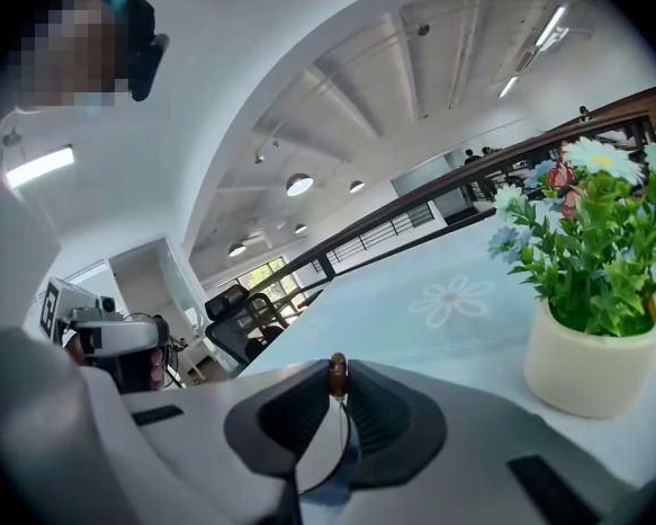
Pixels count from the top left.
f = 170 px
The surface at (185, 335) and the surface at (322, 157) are 19.4 feet apart.
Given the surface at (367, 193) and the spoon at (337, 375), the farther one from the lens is the surface at (367, 193).
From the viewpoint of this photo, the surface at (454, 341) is 0.6 feet away.
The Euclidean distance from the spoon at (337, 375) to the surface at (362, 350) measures 0.7 feet.
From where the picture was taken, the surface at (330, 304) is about 2.0 feet away.
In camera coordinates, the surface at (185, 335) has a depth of 10.3 feet.
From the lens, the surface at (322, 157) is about 15.2 feet away.
